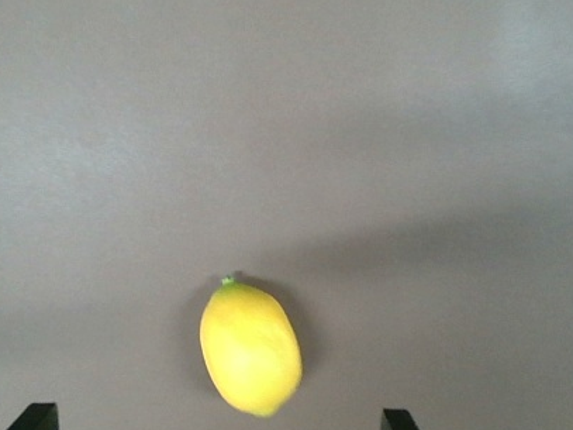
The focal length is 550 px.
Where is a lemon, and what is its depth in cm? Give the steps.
Location: (248, 343)
Endpoints: (219, 287), (278, 406)
Size in pixels = sqrt((278 - 219)^2 + (406 - 287)^2) = 133 px
Physical size ≈ 8.7 cm
Distance from the camera = focal length * physical size / size in pixels = 550 * 8.7 / 133 = 36.0 cm
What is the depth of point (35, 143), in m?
0.380
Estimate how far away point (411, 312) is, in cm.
39.9
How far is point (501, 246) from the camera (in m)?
0.392
